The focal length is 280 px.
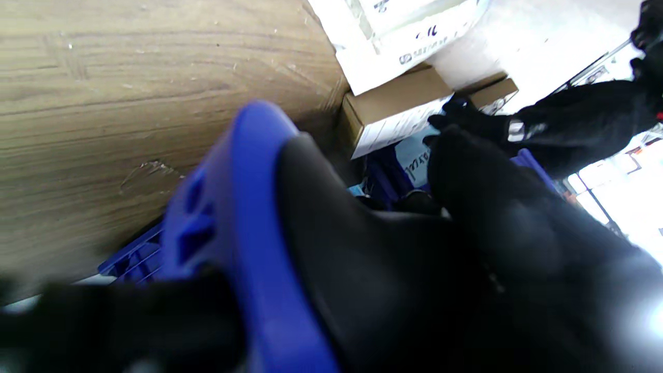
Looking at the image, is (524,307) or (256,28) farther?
(256,28)

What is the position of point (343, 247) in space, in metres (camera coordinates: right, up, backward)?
(0.002, -0.017, -0.076)

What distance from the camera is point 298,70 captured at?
23.5 cm

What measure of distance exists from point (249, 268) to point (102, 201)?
0.272m

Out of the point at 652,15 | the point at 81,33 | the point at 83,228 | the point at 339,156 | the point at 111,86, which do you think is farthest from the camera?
the point at 339,156

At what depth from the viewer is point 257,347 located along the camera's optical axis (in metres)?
0.061

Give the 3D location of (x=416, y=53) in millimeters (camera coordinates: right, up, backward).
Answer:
(69, 113, -245)

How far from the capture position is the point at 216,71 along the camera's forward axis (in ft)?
0.637

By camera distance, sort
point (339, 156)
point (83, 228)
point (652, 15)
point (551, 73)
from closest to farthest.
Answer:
point (652, 15)
point (83, 228)
point (339, 156)
point (551, 73)

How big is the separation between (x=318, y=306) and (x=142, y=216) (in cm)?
33.1

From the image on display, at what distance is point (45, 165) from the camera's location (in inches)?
7.50

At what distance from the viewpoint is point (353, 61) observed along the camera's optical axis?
0.235m

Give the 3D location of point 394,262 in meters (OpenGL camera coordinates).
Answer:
(0.017, -0.023, -0.081)

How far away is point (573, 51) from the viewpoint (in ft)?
1.892

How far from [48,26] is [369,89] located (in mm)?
245

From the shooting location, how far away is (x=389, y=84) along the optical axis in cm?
31.2

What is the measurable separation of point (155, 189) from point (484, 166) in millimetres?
298

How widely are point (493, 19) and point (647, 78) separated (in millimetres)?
154

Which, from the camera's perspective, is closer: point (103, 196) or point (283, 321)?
point (283, 321)

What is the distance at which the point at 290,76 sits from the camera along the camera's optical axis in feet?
0.774

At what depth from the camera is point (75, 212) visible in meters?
0.252

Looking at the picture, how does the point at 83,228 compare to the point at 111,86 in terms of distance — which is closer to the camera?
the point at 111,86
